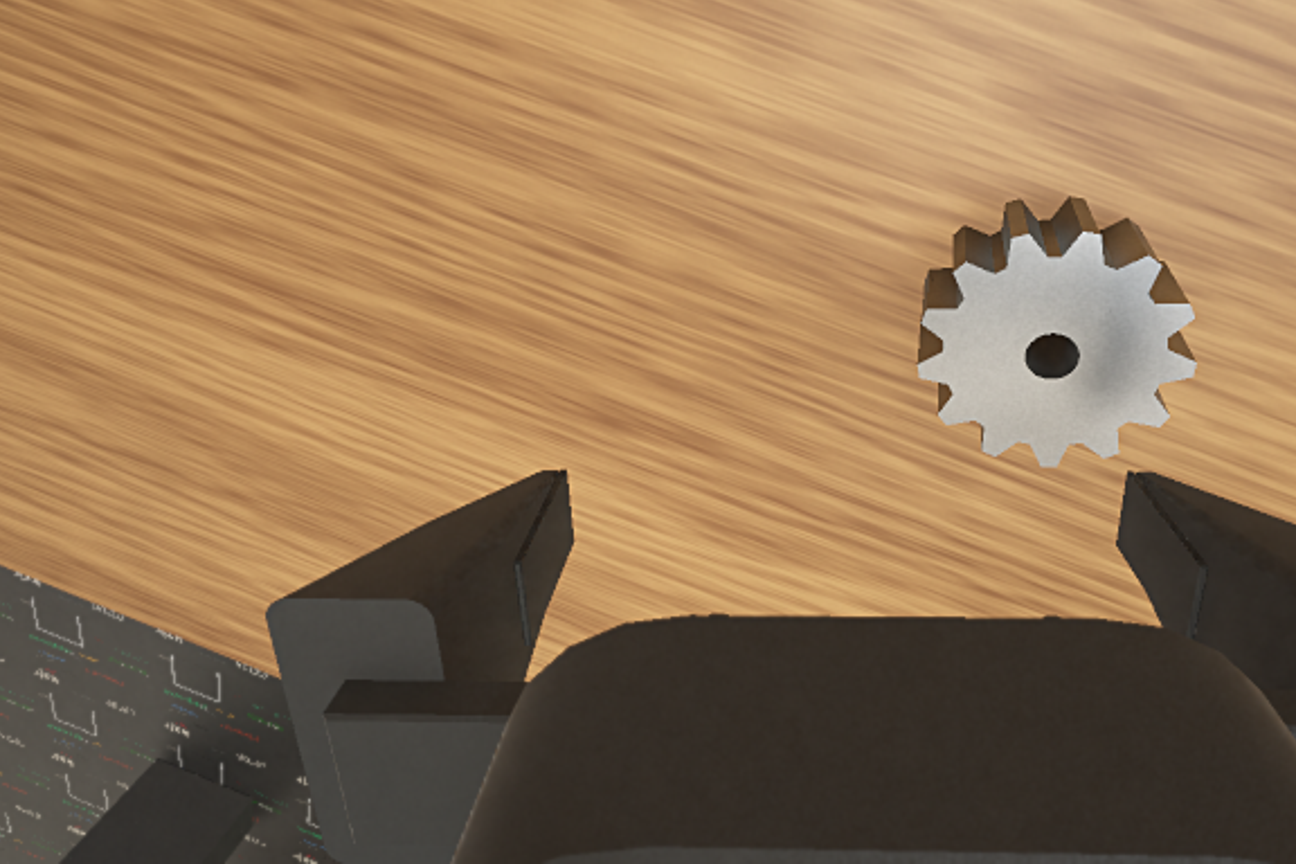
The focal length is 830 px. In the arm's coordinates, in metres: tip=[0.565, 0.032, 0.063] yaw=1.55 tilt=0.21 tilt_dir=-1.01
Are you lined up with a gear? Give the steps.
Gear: at (1065, 302)
Where the gripper would land: (869, 364)
Offset right in the image ≈ 0.036 m
Offset up in the image ≈ 0.029 m
Image right, in the arm's axes = (cos(yaw), sin(yaw)) = (cos(1.55), sin(1.55)) = (0.021, 1.000)
Image up, in the arm's axes = (-sin(yaw), cos(yaw)) = (-1.000, 0.021)
Move = offset right · image right + offset up · image up = 0.036 · (0.021, 1.000) + 0.029 · (-1.000, 0.021) = (-0.028, 0.037) m
Target = tip + move = (0.565, 0.032) + (-0.028, 0.037) = (0.537, 0.069) m
Distance to move = √((-0.028)² + 0.037²) = 0.046 m
Lined up (within 0.02 m)? 0.046 ≥ 0.02, so no
